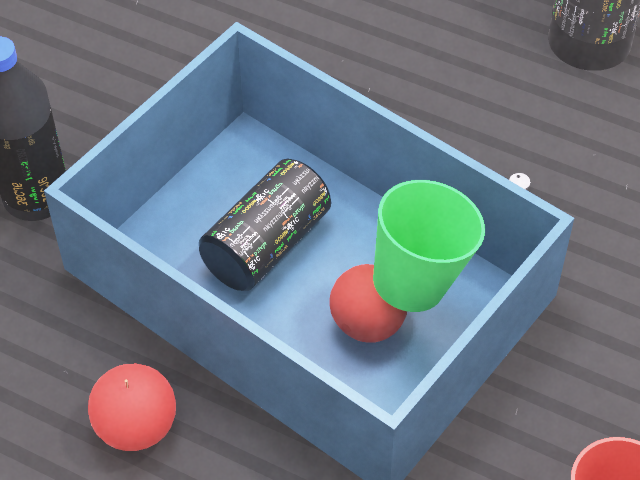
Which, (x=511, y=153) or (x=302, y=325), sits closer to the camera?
(x=302, y=325)

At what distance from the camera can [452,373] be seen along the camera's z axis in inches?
45.63

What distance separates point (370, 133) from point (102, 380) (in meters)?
0.340

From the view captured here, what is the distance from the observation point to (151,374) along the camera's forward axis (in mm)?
1200

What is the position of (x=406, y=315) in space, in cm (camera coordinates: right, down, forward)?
(7.7, 6.7, 126.6)

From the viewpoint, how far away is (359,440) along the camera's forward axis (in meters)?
1.160

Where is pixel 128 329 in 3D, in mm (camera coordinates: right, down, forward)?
(-175, 82, 1299)

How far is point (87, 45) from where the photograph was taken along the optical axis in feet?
4.947

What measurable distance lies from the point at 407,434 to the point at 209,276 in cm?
28.3

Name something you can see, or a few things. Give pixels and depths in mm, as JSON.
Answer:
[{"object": "can", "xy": [265, 224], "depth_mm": 1287}]

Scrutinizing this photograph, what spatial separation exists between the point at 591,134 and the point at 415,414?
0.436 metres

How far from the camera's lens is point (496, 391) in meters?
1.260

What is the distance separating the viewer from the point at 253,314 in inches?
51.38

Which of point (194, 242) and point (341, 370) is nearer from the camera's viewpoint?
point (341, 370)

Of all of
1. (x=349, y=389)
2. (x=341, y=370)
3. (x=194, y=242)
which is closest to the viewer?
(x=349, y=389)

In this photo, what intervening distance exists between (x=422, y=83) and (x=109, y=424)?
51.4 cm

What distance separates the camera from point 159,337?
4.246 ft

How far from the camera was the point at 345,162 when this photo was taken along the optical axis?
4.547 feet
